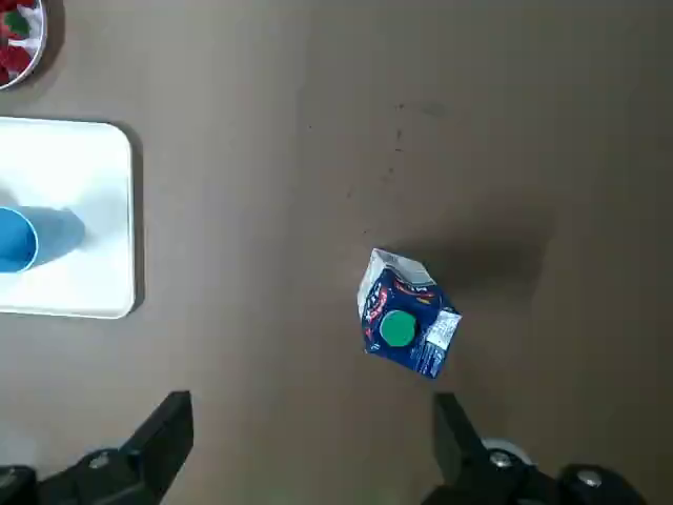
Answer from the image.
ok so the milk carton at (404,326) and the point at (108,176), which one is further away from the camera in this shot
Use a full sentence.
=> As for the milk carton at (404,326) and the point at (108,176), the farther away is the point at (108,176).
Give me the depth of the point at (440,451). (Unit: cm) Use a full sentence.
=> The z-distance from the camera to the point at (440,451) is 12.7 centimetres.
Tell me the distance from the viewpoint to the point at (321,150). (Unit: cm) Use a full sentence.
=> The distance from the camera to the point at (321,150) is 54.1 centimetres.
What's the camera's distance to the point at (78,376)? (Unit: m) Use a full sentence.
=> The point at (78,376) appears at a camera distance of 0.596 metres.
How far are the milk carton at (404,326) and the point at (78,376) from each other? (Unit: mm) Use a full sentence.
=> The real-world distance between the milk carton at (404,326) and the point at (78,376) is approximately 506 millimetres.
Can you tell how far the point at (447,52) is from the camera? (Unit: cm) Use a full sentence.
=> The range from the camera to the point at (447,52) is 52.0 centimetres.
